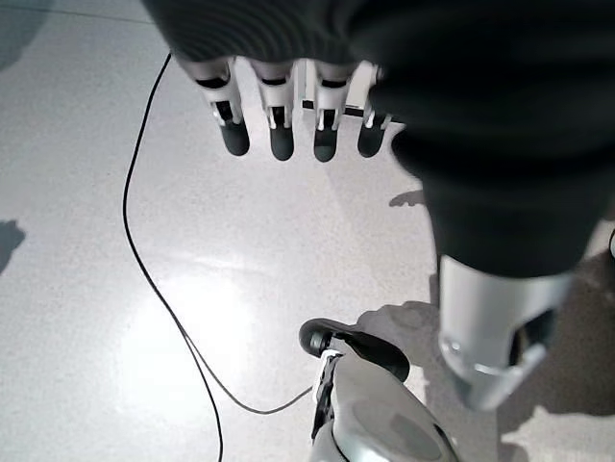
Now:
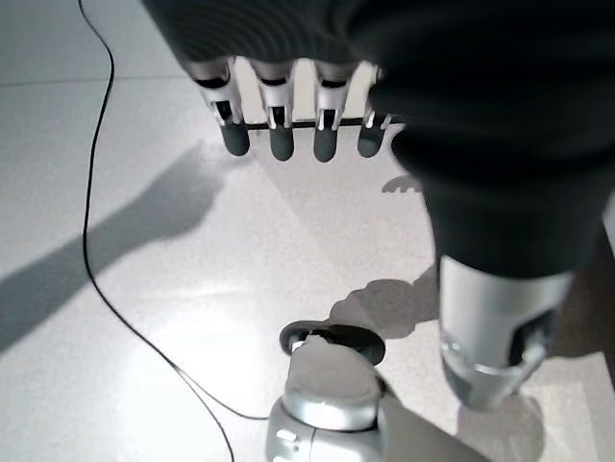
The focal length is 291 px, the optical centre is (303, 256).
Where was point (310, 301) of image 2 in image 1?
[339, 301]
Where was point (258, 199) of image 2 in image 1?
[307, 183]
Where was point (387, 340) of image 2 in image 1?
[413, 361]
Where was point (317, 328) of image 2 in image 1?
[342, 332]
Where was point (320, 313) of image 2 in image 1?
[347, 316]
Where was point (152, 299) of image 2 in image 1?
[180, 261]
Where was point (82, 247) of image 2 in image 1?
[122, 193]
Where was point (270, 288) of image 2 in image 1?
[299, 277]
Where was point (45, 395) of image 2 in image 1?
[59, 329]
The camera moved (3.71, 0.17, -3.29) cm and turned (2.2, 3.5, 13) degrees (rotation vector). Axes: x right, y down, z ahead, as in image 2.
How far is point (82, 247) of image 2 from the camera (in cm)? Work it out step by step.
Same point in image 1: (122, 193)
Lens distortion: small
Without the rotation = (122, 193) rotated by (-2.2, -3.5, -13) degrees = (89, 248)
Shift in x = 89 - 82 = 7 px, too small to triangulate
Depth by eye ≈ 61.4 cm
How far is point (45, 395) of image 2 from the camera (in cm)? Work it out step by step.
Same point in image 1: (59, 329)
Lens distortion: small
Without the rotation = (59, 329) rotated by (-2.2, -3.5, -13) degrees = (49, 404)
Shift in y = 404 - 395 = 9 px, too small to triangulate
Depth by eye ≈ 54.0 cm
